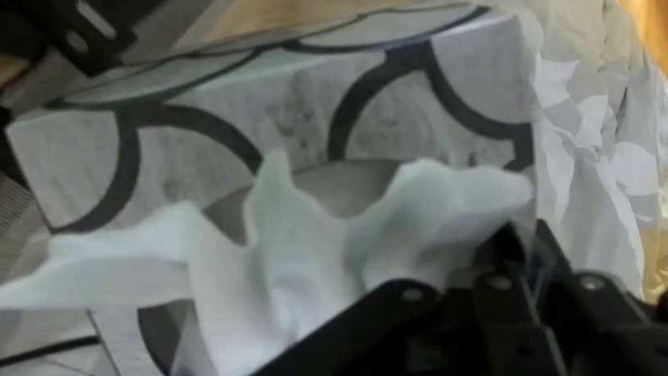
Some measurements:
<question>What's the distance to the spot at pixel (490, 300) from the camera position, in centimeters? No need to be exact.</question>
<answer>12 centimeters.</answer>
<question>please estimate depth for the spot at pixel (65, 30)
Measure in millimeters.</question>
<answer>293 millimeters.</answer>
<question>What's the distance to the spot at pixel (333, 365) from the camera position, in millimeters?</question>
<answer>100 millimeters.</answer>
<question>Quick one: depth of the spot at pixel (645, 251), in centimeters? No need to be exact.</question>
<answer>80 centimeters.</answer>
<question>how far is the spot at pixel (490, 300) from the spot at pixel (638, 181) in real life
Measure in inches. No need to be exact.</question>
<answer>32 inches.</answer>
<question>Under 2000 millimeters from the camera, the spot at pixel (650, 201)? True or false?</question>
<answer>True.</answer>
